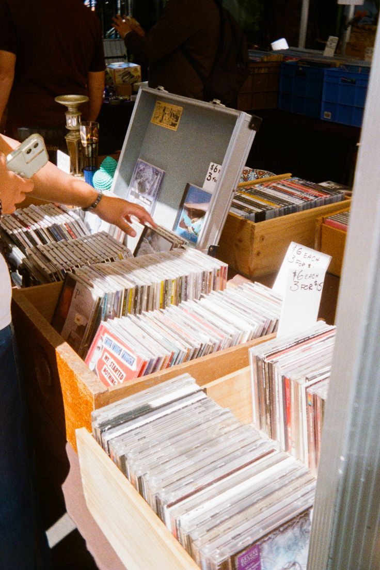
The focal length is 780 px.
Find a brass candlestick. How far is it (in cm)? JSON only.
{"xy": [73, 130], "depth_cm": 204.5}
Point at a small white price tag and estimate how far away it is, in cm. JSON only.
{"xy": [300, 287], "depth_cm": 133.8}
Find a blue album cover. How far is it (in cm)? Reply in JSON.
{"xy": [192, 212], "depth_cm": 169.3}
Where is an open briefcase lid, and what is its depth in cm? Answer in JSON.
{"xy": [183, 163], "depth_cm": 176.3}
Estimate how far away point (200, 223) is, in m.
1.662
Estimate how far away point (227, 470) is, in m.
1.161
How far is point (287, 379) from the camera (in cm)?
123.6
